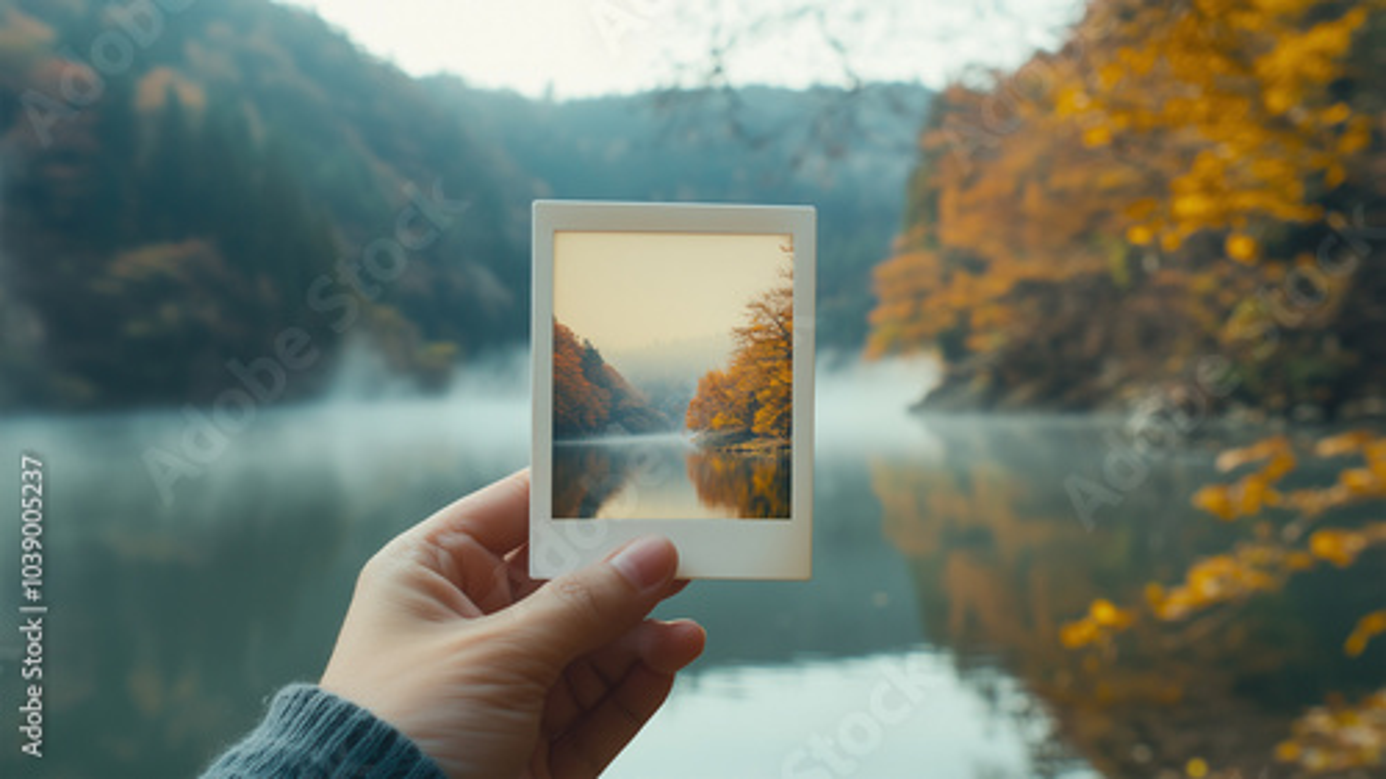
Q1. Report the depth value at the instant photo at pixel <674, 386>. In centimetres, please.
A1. Maybe 34.8 cm.

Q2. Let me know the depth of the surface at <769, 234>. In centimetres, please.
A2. 34.6 cm from the camera.

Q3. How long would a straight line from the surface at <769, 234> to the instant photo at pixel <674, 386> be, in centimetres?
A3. Just about 4.1 cm.

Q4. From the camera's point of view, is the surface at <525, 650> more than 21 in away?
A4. nope

